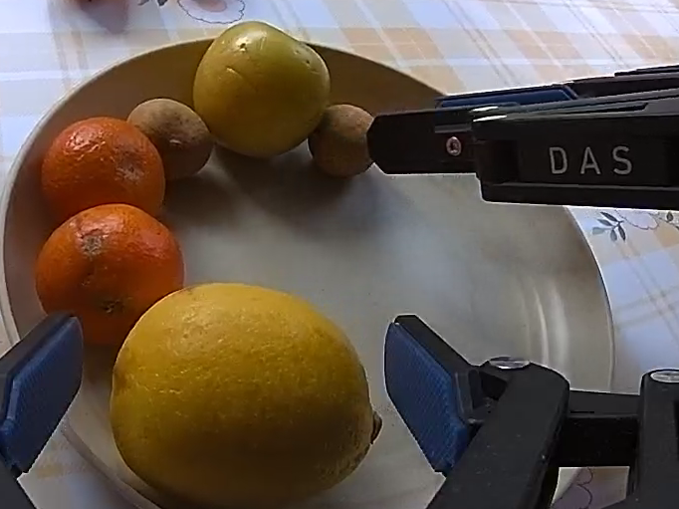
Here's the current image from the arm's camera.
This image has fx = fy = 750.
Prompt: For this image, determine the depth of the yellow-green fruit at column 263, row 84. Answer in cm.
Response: 24.1cm

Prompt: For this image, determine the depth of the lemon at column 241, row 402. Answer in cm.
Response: 13.8cm

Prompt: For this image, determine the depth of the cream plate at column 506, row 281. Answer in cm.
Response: 25.1cm

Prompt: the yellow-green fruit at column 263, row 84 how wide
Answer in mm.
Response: 44mm

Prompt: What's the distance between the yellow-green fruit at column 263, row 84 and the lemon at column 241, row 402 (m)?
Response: 0.125m

